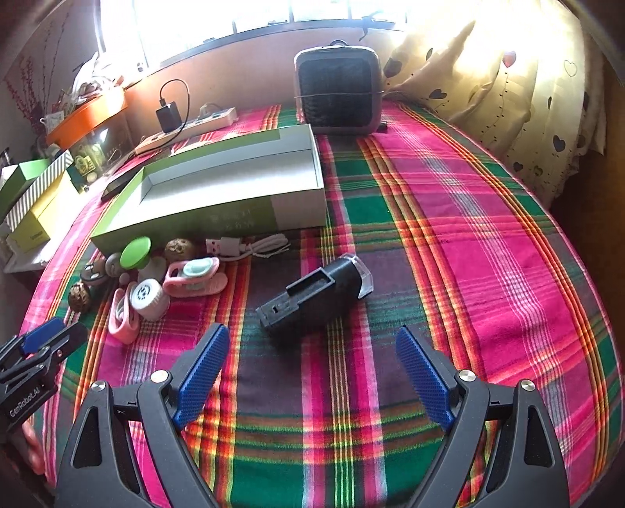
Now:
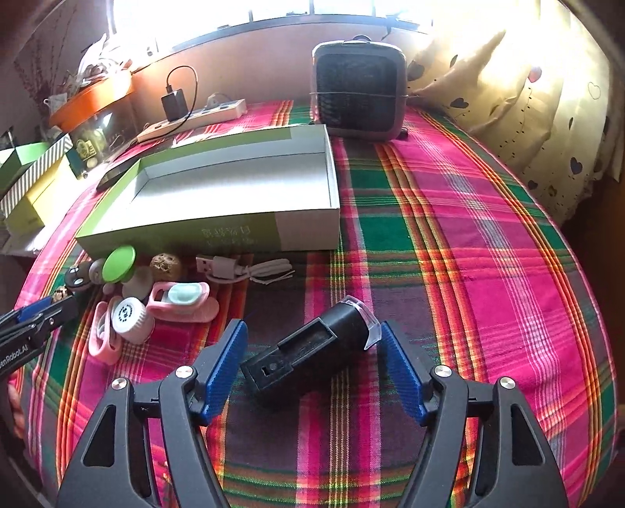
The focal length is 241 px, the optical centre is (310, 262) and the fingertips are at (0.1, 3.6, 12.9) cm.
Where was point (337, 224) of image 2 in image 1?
[325, 205]
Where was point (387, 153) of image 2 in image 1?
[368, 145]
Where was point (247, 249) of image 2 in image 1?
[248, 233]
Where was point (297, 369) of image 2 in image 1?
[303, 306]
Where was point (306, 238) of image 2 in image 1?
[299, 216]
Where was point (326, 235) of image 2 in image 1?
[316, 213]
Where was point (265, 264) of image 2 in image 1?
[265, 240]
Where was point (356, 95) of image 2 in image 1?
[336, 95]
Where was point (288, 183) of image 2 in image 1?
[280, 175]
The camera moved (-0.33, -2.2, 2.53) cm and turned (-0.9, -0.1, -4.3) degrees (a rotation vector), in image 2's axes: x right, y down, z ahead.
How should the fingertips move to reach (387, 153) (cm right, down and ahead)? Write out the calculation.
Same point in image 1: (368, 145)
Lens distortion: too large to triangulate
Depth by eye ≈ 24.9 cm
Right of the camera ≈ 8.9 cm
Down from the camera ≈ -12.6 cm
Offset = (right, down, depth) - fingertips = (8.9, -12.6, 24.9) - (0.1, 3.6, 12.9) = (8.8, -16.2, 12.0) cm
Would closing now pinch that exact spot? no
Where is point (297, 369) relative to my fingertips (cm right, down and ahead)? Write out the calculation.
Same point in image 1: (303, 306)
Lens distortion: too large to triangulate
Depth by eye ≈ 9.4 cm
Right of the camera ≈ -0.5 cm
Down from the camera ≈ 4.5 cm
Offset = (right, down, depth) - fingertips = (-0.5, 4.5, 9.4) - (0.1, 3.6, 12.9) = (-0.6, 0.9, -3.5) cm
Would closing now pinch that exact spot? maybe
